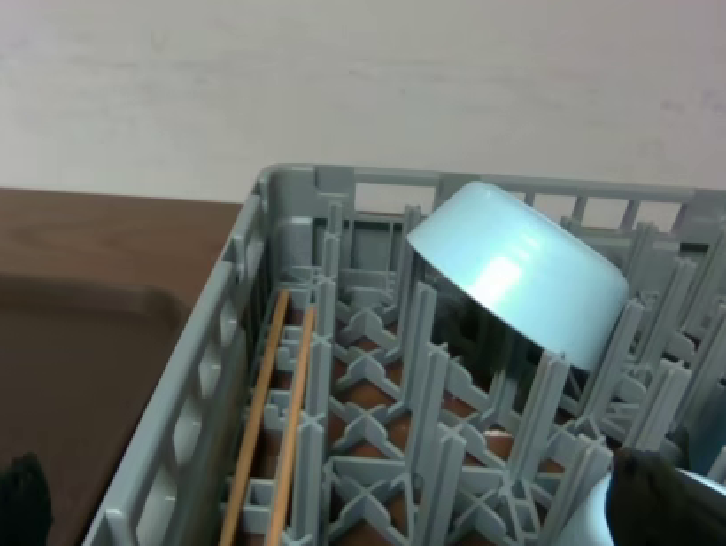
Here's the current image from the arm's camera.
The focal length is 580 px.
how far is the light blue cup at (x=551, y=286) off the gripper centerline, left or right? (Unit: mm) right by 105
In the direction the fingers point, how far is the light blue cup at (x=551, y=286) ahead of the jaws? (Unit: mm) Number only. 163
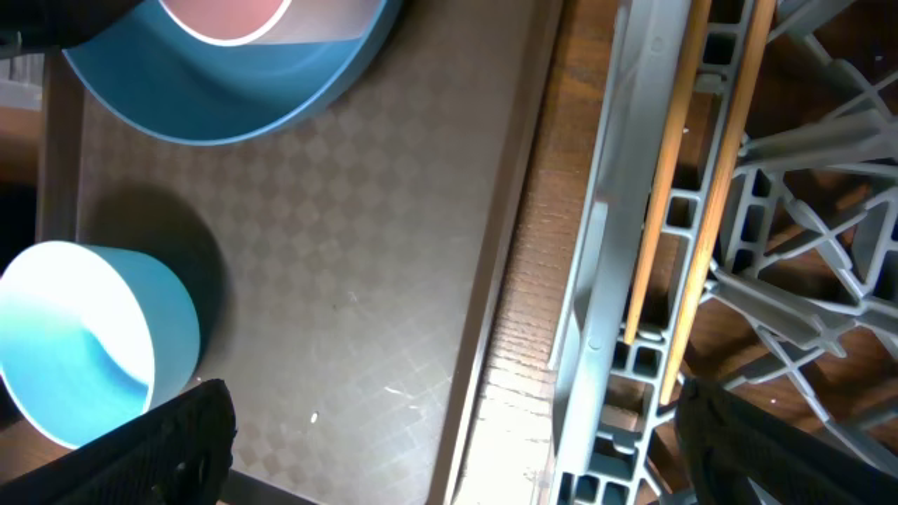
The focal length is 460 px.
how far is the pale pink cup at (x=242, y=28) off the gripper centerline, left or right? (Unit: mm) left by 110
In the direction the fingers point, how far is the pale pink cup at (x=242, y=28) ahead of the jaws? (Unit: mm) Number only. 198
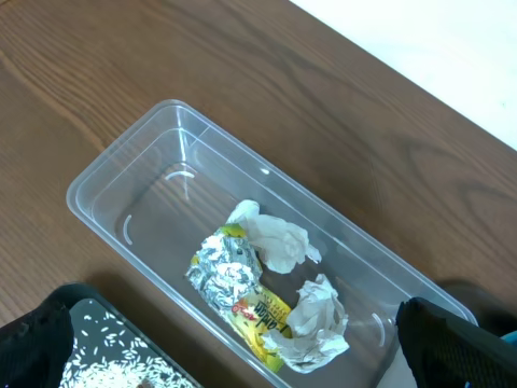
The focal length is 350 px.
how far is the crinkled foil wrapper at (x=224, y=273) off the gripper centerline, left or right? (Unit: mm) left by 7
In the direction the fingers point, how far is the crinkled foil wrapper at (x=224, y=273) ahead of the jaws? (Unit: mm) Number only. 181
